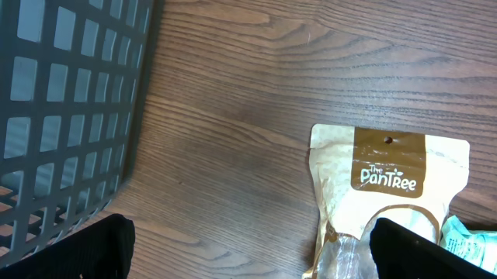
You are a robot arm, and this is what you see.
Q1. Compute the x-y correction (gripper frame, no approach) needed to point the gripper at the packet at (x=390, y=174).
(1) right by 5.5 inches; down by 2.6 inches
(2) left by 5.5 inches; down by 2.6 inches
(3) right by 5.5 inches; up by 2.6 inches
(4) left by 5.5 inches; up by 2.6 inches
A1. (1) right by 5.5 inches; down by 2.6 inches

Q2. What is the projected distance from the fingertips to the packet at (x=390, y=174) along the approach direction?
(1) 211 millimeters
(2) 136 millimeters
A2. (2) 136 millimeters

